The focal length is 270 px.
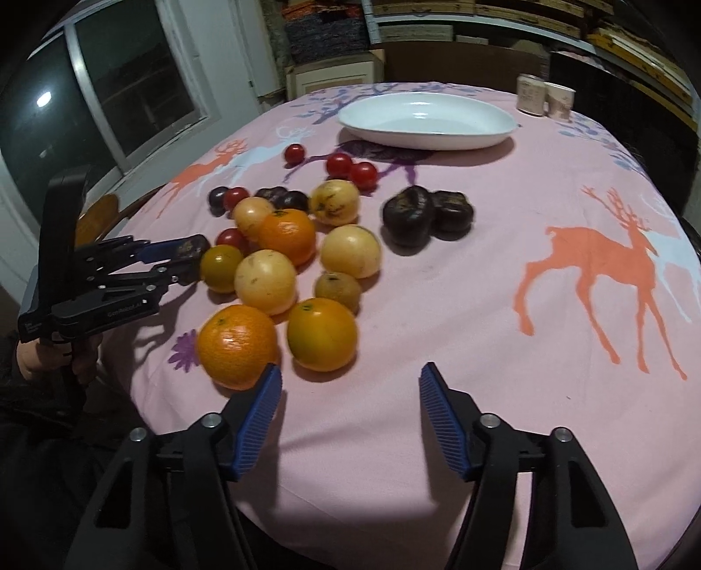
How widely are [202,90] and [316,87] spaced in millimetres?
675

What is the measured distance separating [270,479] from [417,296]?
5.31 inches

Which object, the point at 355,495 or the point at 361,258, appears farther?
the point at 361,258

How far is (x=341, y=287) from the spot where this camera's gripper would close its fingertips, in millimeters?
49

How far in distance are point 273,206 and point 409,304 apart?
156 mm

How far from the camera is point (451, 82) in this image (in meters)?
0.975

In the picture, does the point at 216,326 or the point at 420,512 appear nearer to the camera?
the point at 420,512

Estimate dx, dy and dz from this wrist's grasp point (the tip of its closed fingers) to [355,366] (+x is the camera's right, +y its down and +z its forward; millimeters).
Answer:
(0, 0, 14)

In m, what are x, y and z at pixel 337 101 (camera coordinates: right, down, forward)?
(-0.037, -0.464, 0.511)

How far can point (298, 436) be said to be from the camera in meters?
0.122

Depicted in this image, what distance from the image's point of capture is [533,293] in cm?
14.8

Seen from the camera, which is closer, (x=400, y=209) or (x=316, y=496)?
(x=316, y=496)

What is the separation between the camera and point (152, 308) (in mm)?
142

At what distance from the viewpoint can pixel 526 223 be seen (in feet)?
0.613

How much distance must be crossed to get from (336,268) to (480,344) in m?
0.096

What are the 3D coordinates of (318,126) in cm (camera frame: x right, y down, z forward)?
(-6.0, -30.4, 40.5)

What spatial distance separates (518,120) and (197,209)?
1.826ft

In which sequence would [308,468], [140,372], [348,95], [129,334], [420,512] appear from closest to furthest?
[420,512], [308,468], [140,372], [129,334], [348,95]

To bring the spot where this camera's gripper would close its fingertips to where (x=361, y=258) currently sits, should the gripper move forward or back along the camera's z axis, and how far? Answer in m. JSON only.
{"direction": "forward", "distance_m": 0.031}

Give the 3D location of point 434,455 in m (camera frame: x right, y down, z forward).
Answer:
(0.038, 0.073, 0.106)

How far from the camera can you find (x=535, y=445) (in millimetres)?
63

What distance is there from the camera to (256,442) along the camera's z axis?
7.9cm

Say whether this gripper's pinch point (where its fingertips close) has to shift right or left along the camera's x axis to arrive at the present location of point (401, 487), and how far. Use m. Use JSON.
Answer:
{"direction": "right", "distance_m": 0.021}

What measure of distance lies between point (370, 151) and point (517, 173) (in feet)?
0.585

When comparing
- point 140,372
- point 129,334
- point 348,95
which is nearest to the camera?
point 140,372

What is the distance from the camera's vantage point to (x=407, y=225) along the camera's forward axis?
17.8 centimetres

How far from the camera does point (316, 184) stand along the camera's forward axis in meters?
0.273
